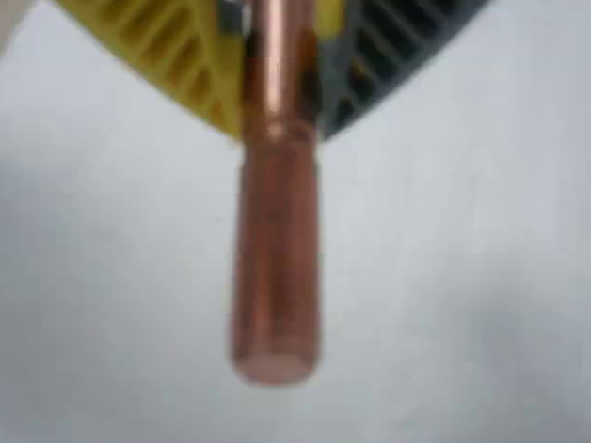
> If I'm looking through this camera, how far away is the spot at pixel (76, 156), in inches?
about 7.2 inches
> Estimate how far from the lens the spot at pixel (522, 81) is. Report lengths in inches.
about 7.2 inches
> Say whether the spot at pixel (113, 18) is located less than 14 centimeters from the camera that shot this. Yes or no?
yes
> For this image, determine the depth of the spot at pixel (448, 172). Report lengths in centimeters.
about 19.8 centimeters
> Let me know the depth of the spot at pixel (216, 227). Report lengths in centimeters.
about 20.0 centimeters
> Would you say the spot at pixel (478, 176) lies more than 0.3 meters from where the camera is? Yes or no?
no
